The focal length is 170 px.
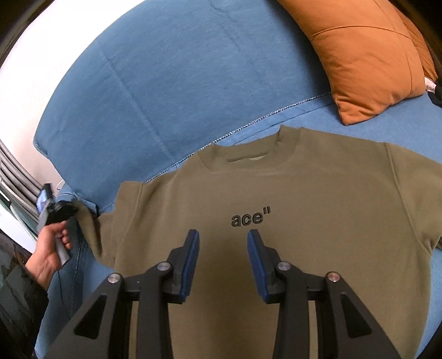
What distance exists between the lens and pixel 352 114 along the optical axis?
0.761ft

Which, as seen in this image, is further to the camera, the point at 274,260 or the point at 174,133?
the point at 174,133

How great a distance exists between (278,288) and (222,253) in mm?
163

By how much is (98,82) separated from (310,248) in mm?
522

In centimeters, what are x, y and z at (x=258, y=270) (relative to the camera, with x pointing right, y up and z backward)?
(2.0, -4.4, -8.2)

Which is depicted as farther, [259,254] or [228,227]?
[228,227]

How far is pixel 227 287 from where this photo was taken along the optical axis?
0.190 meters

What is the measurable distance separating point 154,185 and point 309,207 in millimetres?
311

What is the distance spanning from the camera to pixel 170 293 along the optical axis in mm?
64

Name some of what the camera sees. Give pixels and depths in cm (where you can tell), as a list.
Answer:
- blue backrest (171, 71): 27.6 cm
- olive sweatshirt (290, 199): 22.1 cm
- orange cushion (368, 55)
- blue sofa seat (318, 116): 30.4 cm

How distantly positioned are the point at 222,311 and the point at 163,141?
1.211 feet

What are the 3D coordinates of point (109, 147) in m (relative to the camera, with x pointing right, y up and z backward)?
(-0.297, 0.107, -0.366)

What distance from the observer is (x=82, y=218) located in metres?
0.414

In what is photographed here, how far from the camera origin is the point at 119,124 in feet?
1.090

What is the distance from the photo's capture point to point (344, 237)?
162 millimetres

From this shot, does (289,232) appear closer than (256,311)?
No

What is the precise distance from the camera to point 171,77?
282 mm

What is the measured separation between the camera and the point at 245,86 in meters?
0.306
